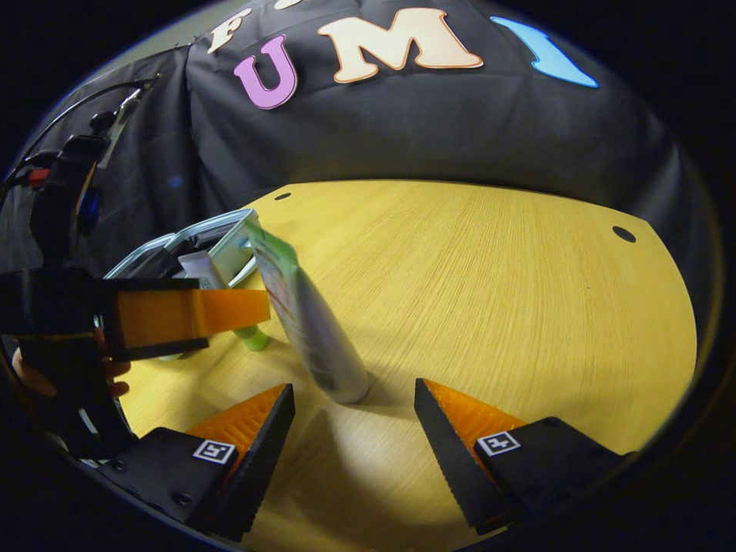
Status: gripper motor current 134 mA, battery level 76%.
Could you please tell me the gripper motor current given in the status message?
It is 134 mA.
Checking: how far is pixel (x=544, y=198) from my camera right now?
0.420 metres
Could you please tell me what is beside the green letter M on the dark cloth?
The letter M is actually a peach colour rather than green, and a purple U is to its left.
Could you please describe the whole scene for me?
A fisheye view shows a light wooden tabletop with a dark cloth hung behind it, decorated with large colourful letters. A pale tube-like item with a green end stands tilted on the table, near a light-coloured container holding dark items. Black gripper jaws with orange pads are in the foreground, and another black device with an orange tip reaches in from the left.
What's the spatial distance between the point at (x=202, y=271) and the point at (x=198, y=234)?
0.363 metres
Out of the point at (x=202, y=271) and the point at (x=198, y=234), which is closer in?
The point at (x=202, y=271)
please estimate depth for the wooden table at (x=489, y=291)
0.242 metres
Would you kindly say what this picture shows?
It shows black and orange gripper jaws over a wooden table, with a pale tube-like item and a container nearby and dark cloth behind.
